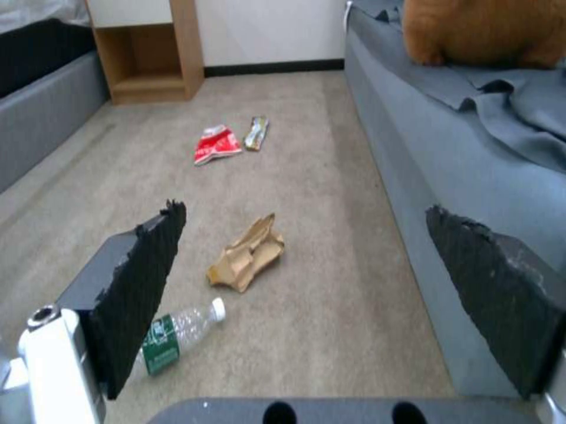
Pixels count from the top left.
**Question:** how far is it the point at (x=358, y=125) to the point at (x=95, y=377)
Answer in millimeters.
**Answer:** 1190 millimetres

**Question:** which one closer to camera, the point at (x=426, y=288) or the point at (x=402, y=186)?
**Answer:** the point at (x=426, y=288)

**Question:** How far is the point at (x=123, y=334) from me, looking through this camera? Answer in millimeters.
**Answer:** 77 millimetres

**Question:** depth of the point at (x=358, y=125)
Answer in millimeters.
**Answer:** 1167 millimetres

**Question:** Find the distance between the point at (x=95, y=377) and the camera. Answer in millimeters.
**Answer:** 70 millimetres

